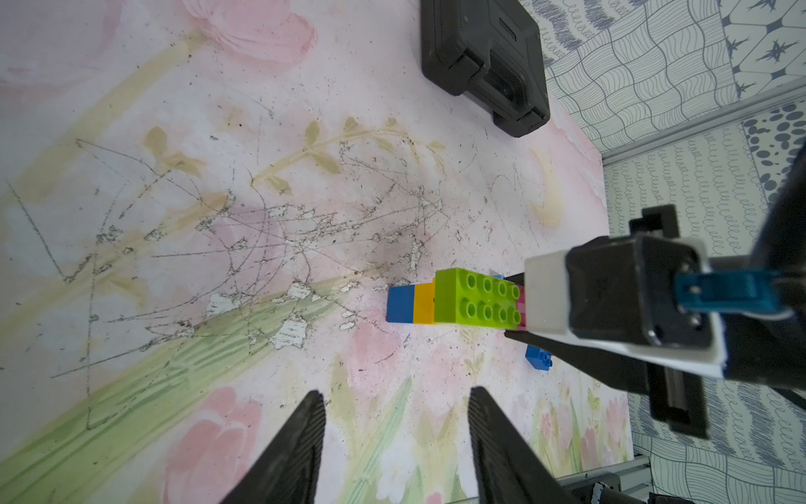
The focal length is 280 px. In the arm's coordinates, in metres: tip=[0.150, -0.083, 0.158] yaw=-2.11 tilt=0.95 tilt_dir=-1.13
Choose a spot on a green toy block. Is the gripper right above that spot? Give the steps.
Green toy block: pixel (454, 297)
Spot straight below the gripper: (273, 364)
Gap right in the picture ≈ 0.069 m
Gap up in the picture ≈ 0.040 m
Picture right, in the arm's axes = (cos(yaw), sin(yaw)) = (cos(-2.11), sin(-2.11)) = (-0.513, -0.858)
Picture up, in the arm's axes = (-sin(yaw), cos(yaw)) = (0.858, -0.513)
Move = gap right × picture right + gap up × picture up = 0.069 × (-0.513, -0.858) + 0.040 × (0.858, -0.513) = (-0.001, -0.080) m
Target = tip + move = (0.150, -0.083) + (-0.001, -0.080) = (0.149, -0.163) m
Distance to move = √((-0.001)² + (-0.080)²) = 0.080 m
Lined up (within 0.02 m)? 0.080 ≥ 0.02, so no
